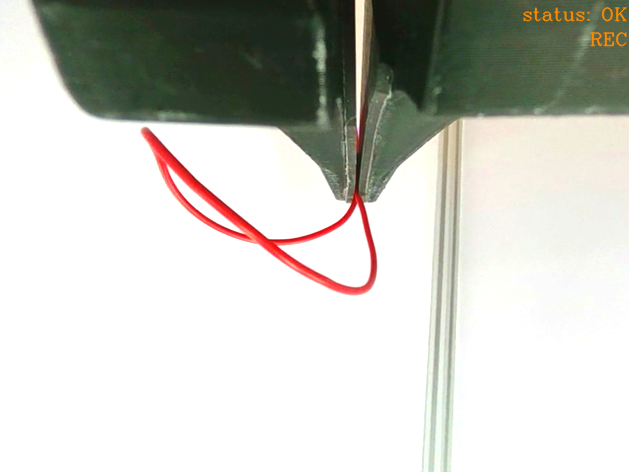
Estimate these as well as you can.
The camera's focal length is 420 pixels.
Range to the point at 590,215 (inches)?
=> roughly 21.1 in
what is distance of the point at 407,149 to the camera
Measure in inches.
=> roughly 3.8 in
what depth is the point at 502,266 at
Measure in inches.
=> roughly 24.3 in
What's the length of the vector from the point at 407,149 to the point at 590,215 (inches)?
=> roughly 22.2 in
